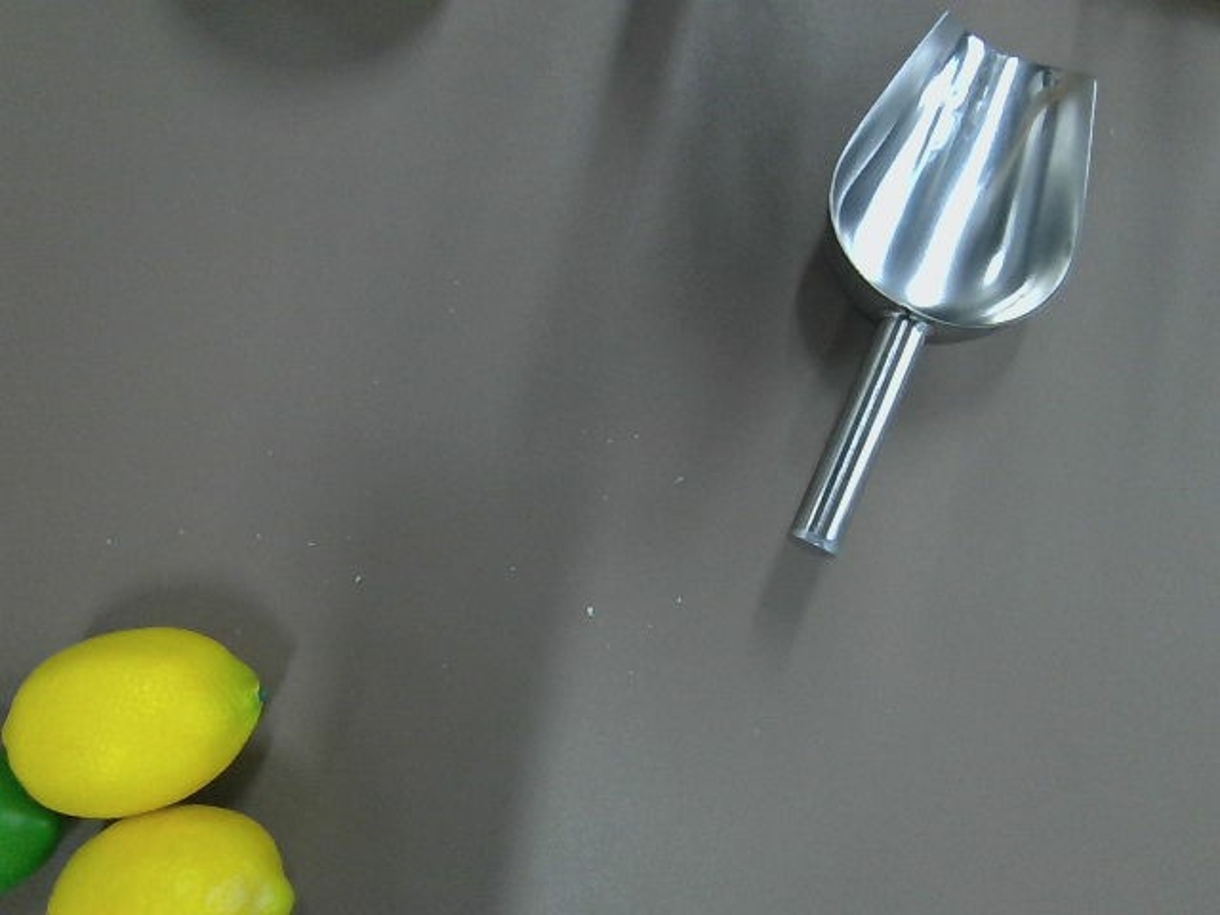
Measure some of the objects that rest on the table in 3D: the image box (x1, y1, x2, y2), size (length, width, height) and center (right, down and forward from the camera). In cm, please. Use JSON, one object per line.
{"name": "metal scoop", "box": [791, 13, 1096, 555], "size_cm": [22.0, 9.4, 5.4], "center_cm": [12.6, -6.7, 34.7]}

